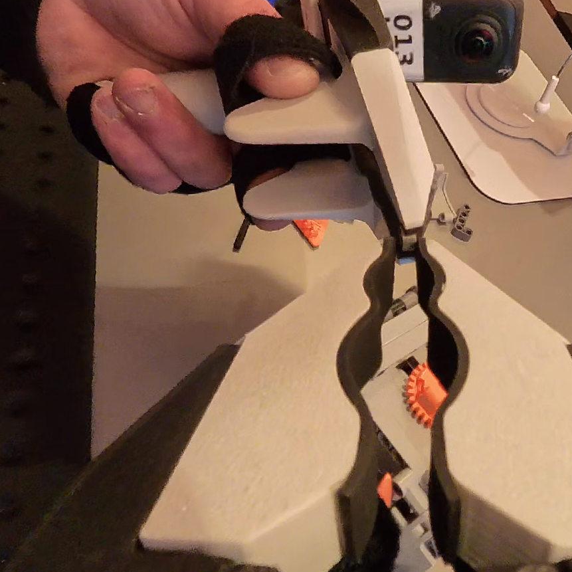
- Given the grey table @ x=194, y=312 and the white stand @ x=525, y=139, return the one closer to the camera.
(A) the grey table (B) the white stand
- A
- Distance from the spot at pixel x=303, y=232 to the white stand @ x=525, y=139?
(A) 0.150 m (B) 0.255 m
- B
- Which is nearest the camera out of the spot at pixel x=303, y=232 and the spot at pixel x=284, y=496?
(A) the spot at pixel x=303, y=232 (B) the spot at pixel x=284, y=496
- B
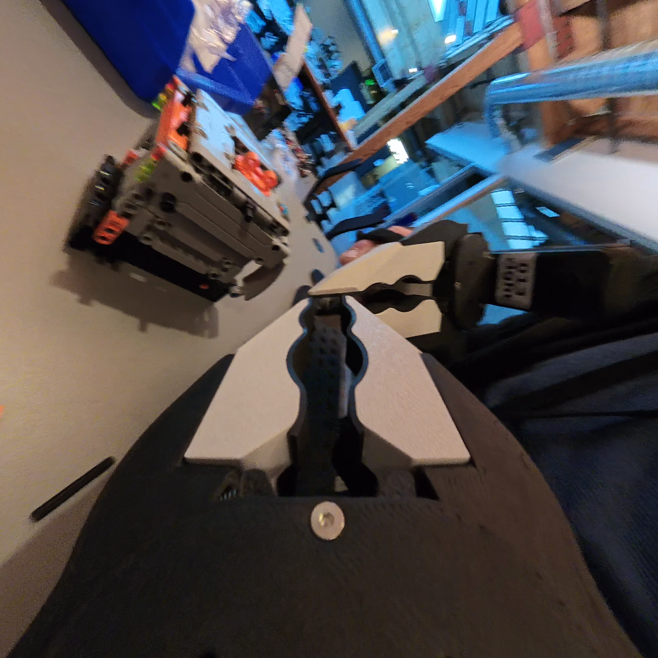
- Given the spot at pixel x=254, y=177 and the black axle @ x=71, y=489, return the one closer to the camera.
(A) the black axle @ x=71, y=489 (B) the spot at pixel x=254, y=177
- A
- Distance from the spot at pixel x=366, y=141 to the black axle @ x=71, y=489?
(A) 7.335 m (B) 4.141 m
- B
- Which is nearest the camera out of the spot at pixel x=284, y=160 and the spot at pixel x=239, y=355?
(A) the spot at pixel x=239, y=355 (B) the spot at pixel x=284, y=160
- A
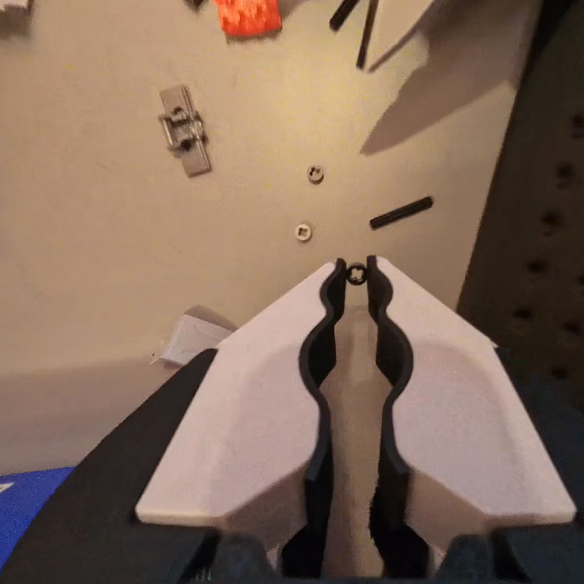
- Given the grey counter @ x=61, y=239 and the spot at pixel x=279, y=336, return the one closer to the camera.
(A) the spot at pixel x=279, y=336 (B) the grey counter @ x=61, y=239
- A
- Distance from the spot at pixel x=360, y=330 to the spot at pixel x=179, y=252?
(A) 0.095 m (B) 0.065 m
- A
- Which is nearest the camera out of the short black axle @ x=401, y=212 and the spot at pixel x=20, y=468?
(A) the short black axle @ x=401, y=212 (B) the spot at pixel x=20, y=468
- A
